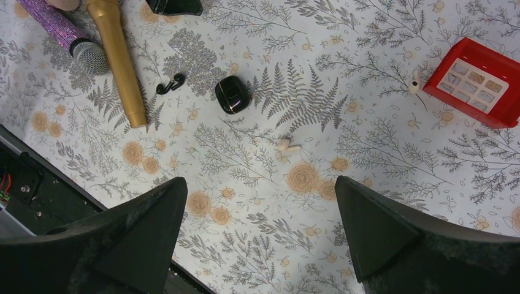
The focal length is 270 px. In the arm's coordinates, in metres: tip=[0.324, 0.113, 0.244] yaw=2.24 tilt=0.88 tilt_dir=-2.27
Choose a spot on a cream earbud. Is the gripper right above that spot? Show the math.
Cream earbud: pixel (414, 86)
Spot straight below the gripper: (302, 159)
Offset right in the picture: about 0.143 m
Offset up in the picture: about 0.096 m
Picture right, in the arm's axes = (cos(yaw), sin(yaw)) = (cos(2.24), sin(2.24)) = (-0.620, 0.784)
Picture up, in the arm's axes = (-sin(yaw), cos(yaw)) = (-0.784, -0.620)
Move = offset right * picture right + offset up * picture up = 0.143 * (-0.620, 0.784) + 0.096 * (-0.784, -0.620) = (-0.164, 0.053) m
Target = tip + move = (0.324, 0.113) + (-0.164, 0.053) = (0.160, 0.166) m
Distance to move = sqrt((-0.164)^2 + 0.053^2) = 0.172 m
Lined up (within 0.02 m)? 0.172 >= 0.02, so no
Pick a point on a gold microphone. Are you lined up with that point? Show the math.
Gold microphone: pixel (109, 15)
Spot straight below the gripper: (302, 159)
Offset right in the picture: about -0.298 m
Offset up in the picture: about 0.228 m
Picture right, in the arm's axes = (cos(yaw), sin(yaw)) = (cos(2.24), sin(2.24)) = (-0.620, 0.784)
Picture up, in the arm's axes = (-sin(yaw), cos(yaw)) = (-0.784, -0.620)
Move = offset right * picture right + offset up * picture up = -0.298 * (-0.620, 0.784) + 0.228 * (-0.784, -0.620) = (0.006, -0.375) m
Target = tip + move = (0.324, 0.113) + (0.006, -0.375) = (0.330, -0.262) m
Distance to move = sqrt(0.006^2 + (-0.375)^2) = 0.375 m
Lined up (within 0.02 m)? 0.375 >= 0.02, so no
